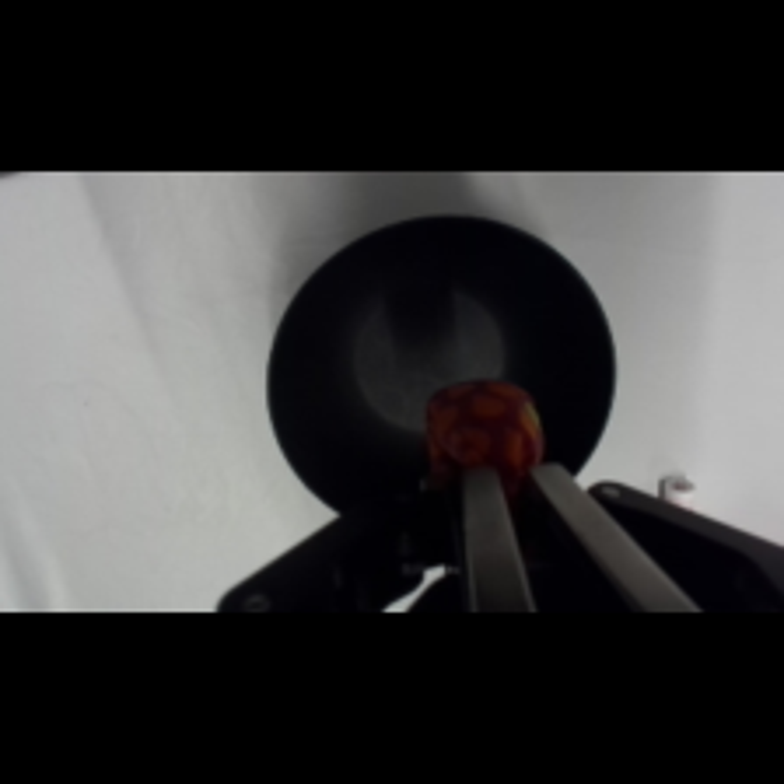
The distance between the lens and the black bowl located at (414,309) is 10.0 inches.
